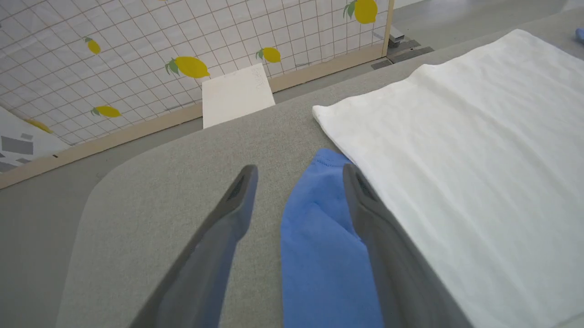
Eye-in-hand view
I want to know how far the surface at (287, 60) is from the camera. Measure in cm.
78.5
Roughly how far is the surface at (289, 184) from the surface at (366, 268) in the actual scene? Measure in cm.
11.0
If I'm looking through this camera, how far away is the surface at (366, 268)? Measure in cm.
17.7
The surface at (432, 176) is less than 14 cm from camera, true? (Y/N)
N
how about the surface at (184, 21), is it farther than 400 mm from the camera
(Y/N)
Y
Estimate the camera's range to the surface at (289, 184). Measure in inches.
9.7
